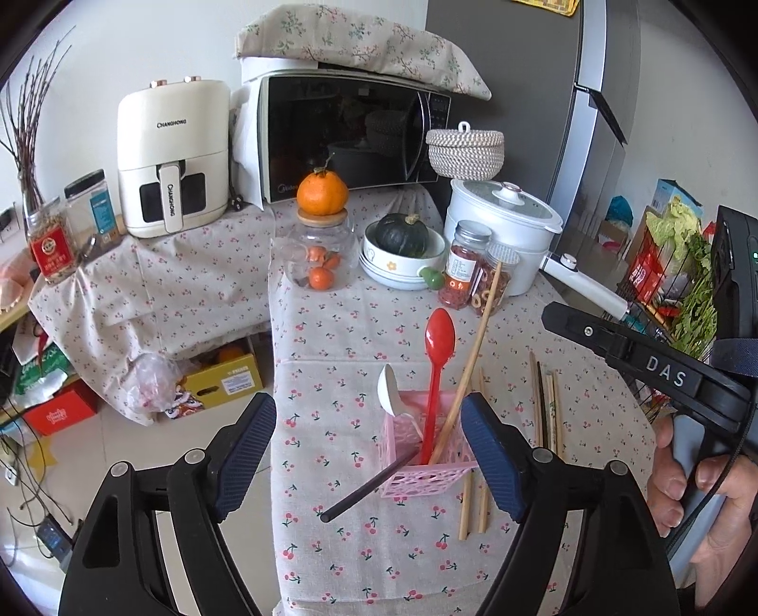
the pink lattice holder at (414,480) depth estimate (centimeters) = 22.5
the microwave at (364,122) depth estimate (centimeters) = 49.1
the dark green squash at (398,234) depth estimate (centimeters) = 48.7
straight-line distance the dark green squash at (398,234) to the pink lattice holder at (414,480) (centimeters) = 39.0
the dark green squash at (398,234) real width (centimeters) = 9.6
